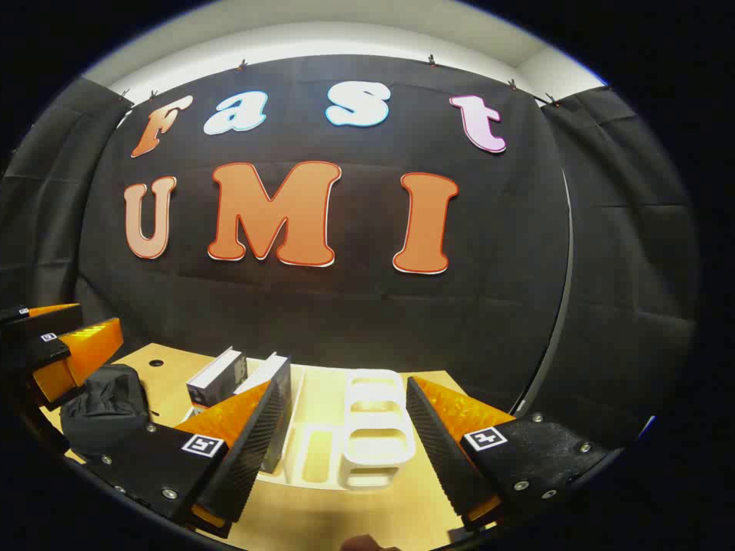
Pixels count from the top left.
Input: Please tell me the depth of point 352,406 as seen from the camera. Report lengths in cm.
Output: ~31.9 centimetres.
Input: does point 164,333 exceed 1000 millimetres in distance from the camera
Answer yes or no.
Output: No.
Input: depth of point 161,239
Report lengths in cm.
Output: ~55.3 centimetres.
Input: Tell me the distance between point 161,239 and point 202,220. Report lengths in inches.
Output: ~7.3 inches.
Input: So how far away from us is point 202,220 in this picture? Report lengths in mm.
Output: ~548 millimetres.
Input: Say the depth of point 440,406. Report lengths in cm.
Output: ~10.6 centimetres.
